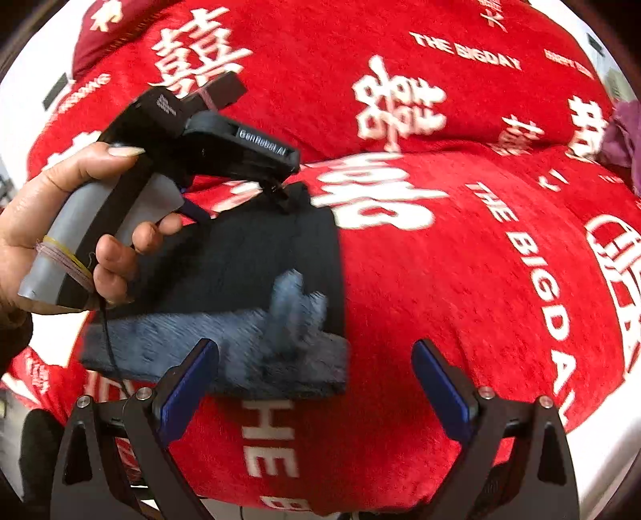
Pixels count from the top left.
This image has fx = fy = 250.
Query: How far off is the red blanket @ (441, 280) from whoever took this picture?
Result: 0.190 m
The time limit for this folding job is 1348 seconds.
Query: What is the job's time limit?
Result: The time limit is 1348 seconds.
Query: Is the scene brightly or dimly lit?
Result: Brightly lit
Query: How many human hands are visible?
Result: One human hand is visible.
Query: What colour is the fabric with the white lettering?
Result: Red
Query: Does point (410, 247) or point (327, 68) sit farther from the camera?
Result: Point (327, 68)
